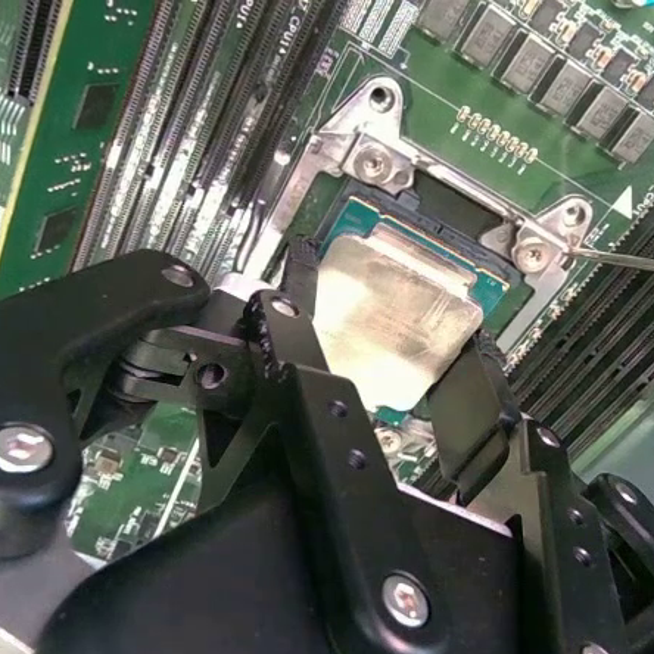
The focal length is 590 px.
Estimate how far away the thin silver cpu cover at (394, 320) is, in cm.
15.3
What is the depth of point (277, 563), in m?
0.067
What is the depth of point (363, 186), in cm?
13.7
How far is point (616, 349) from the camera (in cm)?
16.6
